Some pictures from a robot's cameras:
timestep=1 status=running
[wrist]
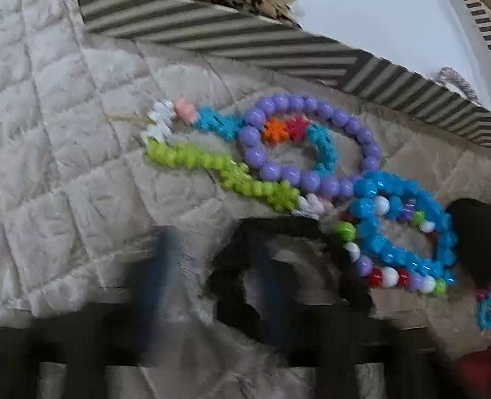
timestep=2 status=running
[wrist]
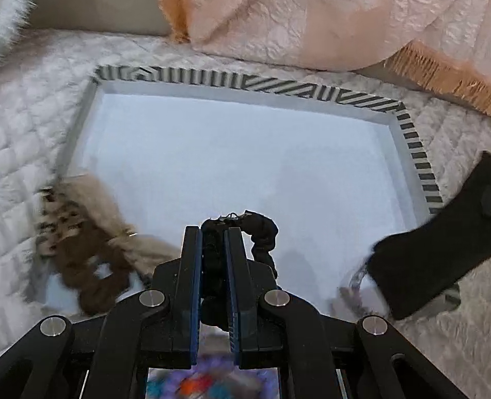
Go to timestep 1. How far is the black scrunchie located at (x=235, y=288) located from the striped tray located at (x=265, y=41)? 11.3 cm
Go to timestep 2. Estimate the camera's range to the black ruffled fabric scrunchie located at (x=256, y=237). 14.0 cm
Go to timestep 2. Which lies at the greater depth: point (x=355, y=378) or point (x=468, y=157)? point (x=468, y=157)
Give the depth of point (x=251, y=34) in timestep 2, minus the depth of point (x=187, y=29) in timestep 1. 20.4 cm
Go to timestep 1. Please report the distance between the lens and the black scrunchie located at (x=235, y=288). 11.6 cm
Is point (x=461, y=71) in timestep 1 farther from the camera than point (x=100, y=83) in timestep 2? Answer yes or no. no
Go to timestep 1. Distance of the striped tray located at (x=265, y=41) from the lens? 14.2 cm
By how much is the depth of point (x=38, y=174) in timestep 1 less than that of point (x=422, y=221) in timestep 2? 16.0 cm
